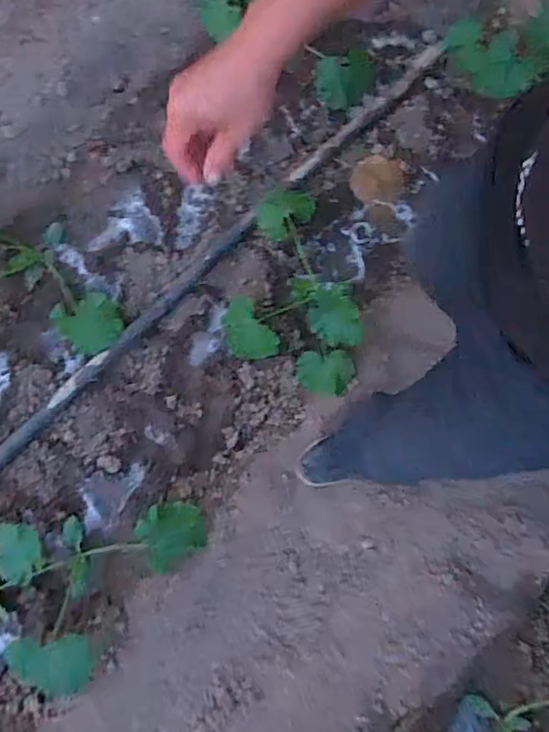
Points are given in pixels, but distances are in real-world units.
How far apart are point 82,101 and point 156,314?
57.1 cm

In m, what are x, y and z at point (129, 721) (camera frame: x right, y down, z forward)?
(-0.293, 0.717, 1.242)

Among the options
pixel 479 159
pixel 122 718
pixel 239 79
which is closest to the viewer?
pixel 239 79

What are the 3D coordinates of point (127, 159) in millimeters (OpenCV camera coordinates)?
(-377, -540, 1374)

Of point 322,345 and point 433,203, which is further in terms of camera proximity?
point 433,203

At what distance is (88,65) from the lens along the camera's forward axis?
1.308m

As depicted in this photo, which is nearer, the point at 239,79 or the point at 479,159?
the point at 239,79

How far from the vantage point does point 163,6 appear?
1355 millimetres

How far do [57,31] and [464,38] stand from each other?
1.073 meters

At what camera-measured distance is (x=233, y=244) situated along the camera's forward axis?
4.454 ft

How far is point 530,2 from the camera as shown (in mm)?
1307

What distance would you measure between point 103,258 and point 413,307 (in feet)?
2.568

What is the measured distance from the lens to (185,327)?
134.6 cm

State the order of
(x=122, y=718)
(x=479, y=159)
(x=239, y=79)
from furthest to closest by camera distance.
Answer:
(x=479, y=159) > (x=122, y=718) > (x=239, y=79)

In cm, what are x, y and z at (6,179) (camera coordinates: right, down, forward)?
(-66.0, -47.0, 133.7)

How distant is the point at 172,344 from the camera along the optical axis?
1350 millimetres

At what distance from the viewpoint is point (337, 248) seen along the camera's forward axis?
137.9 cm

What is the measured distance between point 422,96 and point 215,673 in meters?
1.471

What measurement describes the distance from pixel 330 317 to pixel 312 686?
778 millimetres

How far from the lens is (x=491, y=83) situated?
136.4 cm

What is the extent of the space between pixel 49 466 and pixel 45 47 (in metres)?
1.043

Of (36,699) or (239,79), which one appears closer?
(239,79)

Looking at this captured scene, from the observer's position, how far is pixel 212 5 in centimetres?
134.9
